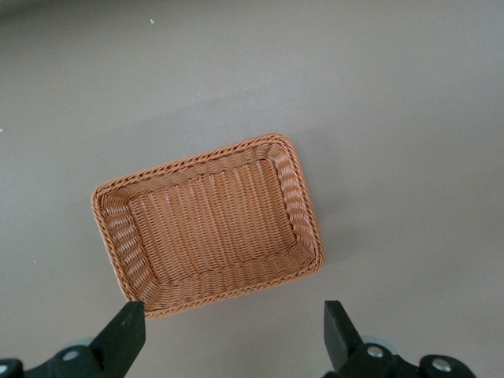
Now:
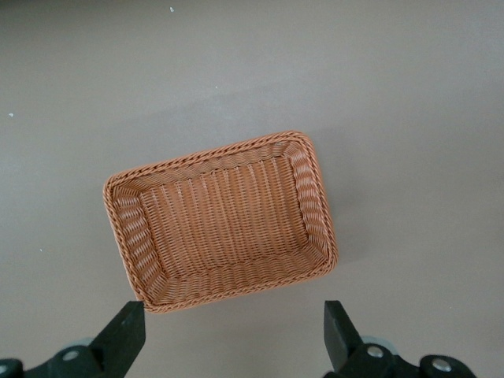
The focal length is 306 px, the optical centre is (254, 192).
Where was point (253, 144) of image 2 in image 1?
[235, 148]
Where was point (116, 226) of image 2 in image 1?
[105, 234]
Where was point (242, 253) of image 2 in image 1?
[231, 256]
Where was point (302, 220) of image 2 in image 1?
[289, 221]
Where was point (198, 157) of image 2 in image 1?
[182, 163]
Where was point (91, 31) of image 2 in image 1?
[75, 46]
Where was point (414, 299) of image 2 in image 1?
[405, 295]
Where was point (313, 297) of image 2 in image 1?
[304, 296]
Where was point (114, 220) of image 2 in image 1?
[103, 228]
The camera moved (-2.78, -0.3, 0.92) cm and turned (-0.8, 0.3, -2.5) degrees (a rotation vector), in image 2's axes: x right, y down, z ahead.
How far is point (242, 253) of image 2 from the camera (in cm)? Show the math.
Same point in image 1: (231, 256)
Lens distortion: small
Corrected for the turn = (231, 256) rotated by (0.8, -0.3, 2.5) degrees = (227, 250)
Shift in x = 227 − 242 = -15 px
Pixels from centre = 227 − 254 = -27 px
Depth = (focal length × move right − pixels from centre × move ahead) ÷ shift = (306 × (-2.78) − (-27) × 0.92) ÷ (-15) = (-850.68 − (-24.84)) ÷ (-15) = -825.84 ÷ (-15) = 55.1 cm
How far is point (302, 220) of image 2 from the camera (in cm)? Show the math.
Same point in image 1: (289, 221)
Lens distortion: small
Corrected for the turn = (289, 221) rotated by (0.8, -0.3, 2.5) degrees = (286, 218)
Shift in x = 286 − 302 = -16 px
Pixels from centre = 286 − 254 = 32 px
Depth = (focal length × move right − pixels from centre × move ahead) ÷ shift = (306 × (-2.78) − 32 × 0.92) ÷ (-16) = (-850.68 − 29.44) ÷ (-16) = -880.12 ÷ (-16) = 55.0 cm
